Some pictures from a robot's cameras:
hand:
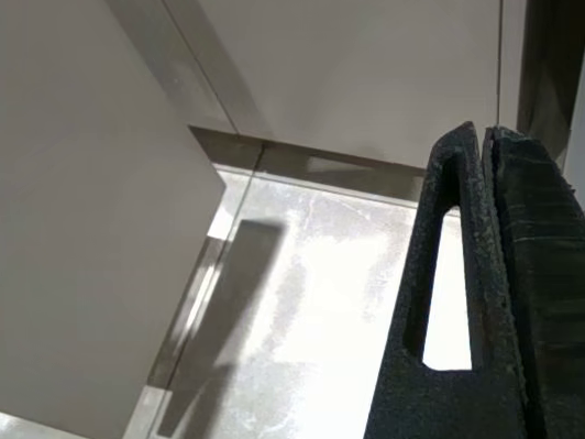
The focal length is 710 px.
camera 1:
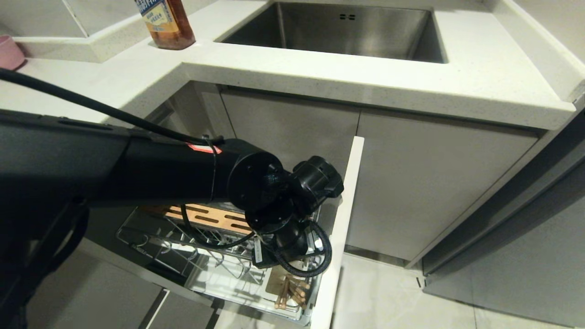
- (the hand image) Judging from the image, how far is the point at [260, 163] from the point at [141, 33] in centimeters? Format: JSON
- {"value_cm": 27.7}
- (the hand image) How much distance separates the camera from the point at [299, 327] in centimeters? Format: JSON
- {"value_cm": 88.9}
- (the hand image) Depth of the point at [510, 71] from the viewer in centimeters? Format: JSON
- {"value_cm": 60.4}
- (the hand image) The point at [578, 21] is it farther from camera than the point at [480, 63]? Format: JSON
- {"value": false}
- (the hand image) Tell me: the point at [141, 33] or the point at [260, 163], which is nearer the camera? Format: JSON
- {"value": "point at [141, 33]"}
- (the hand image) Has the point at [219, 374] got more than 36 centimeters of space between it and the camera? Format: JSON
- {"value": true}
